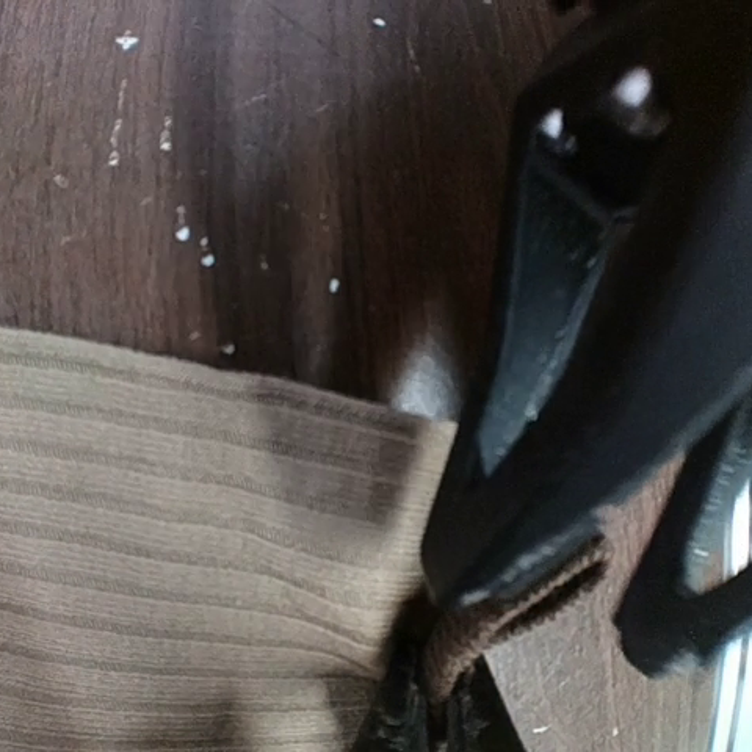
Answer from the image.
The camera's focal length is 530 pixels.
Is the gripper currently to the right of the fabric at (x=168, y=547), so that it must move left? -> yes
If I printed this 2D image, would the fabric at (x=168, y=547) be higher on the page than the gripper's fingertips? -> yes
